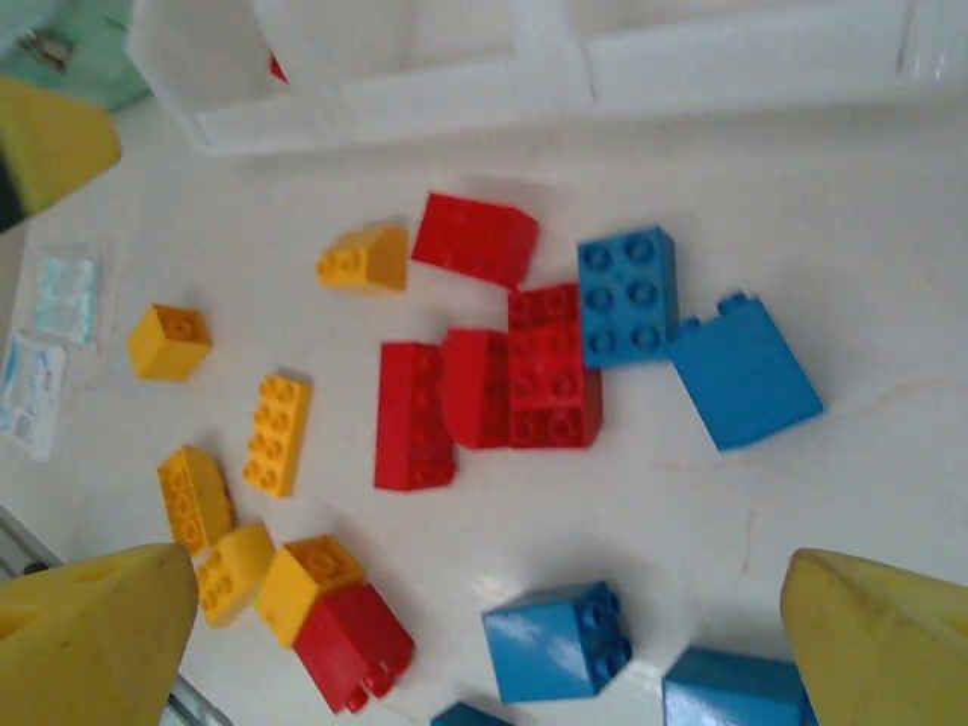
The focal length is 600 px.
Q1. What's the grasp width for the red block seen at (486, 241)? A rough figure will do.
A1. 3 cm

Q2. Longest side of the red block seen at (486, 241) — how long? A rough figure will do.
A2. 5 cm

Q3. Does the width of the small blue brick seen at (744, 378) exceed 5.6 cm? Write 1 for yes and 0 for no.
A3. 0

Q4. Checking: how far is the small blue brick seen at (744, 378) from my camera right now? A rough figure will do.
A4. 18 cm

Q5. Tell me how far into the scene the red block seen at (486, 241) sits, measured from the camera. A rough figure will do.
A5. 24 cm

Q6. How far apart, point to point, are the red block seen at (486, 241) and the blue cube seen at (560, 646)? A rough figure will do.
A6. 15 cm

